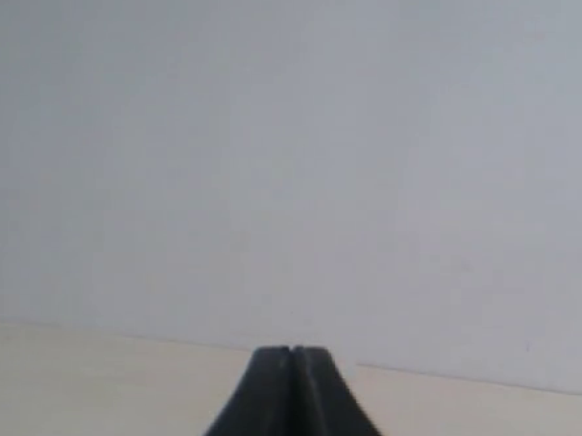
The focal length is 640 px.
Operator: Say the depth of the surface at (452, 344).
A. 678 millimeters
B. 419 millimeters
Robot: A
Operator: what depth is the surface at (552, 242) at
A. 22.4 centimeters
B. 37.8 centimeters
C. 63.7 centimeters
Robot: C
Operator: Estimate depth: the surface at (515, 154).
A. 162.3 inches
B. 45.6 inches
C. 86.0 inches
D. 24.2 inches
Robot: D
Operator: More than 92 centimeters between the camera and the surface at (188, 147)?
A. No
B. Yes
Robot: A
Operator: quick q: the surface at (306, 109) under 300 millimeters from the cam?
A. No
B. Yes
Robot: A
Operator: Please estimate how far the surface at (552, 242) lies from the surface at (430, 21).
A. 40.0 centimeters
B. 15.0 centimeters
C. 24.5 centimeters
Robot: C
